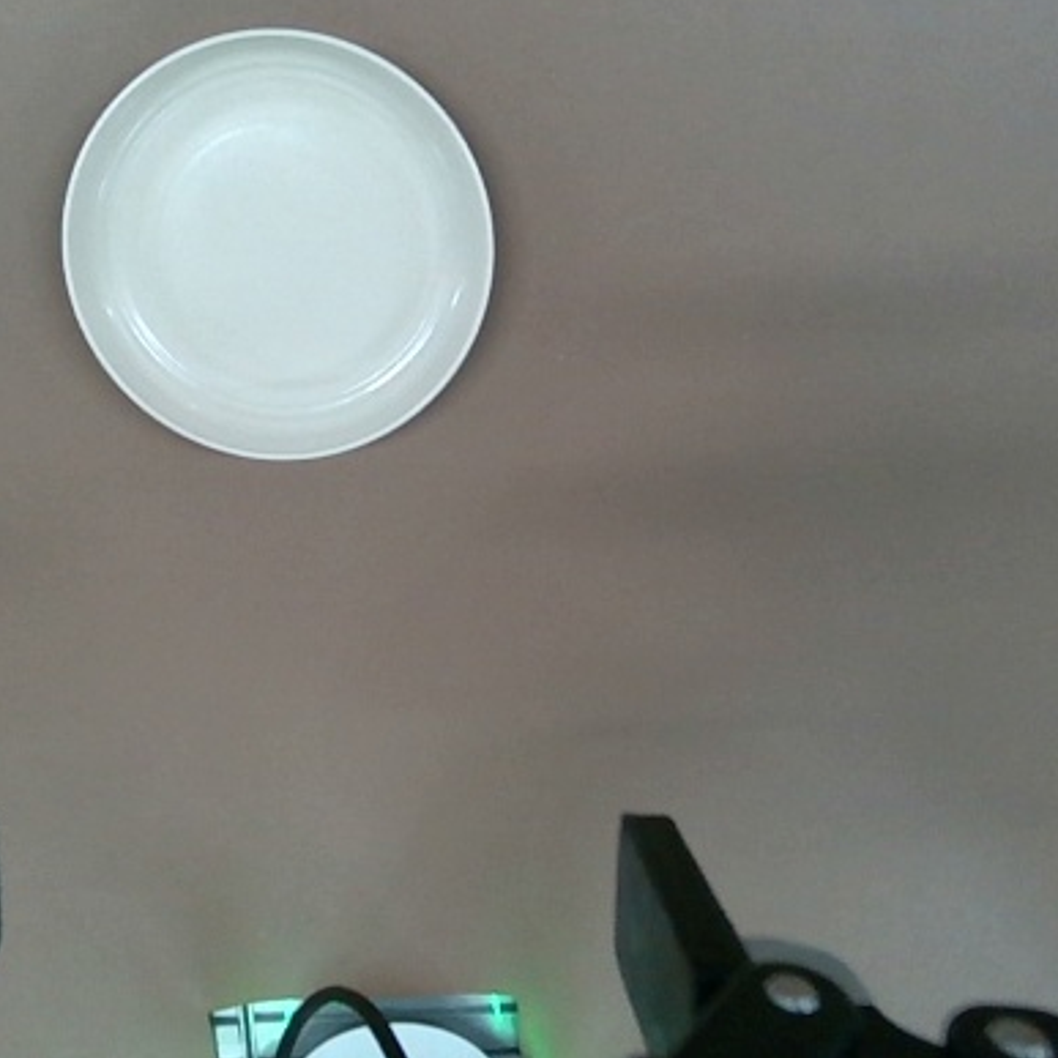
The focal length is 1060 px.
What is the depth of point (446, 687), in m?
0.593
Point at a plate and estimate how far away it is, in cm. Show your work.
Pixel: (280, 236)
Opposite edges: (64, 244), (493, 244)
Size in the image = 493 - 64 = 429 px
Physical size: about 19.8 cm
Distance from the camera = focal length * physical size / size in the image = 1060 * 19.8 / 429 = 48.9 cm
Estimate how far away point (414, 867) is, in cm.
63.6
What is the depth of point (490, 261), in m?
0.492
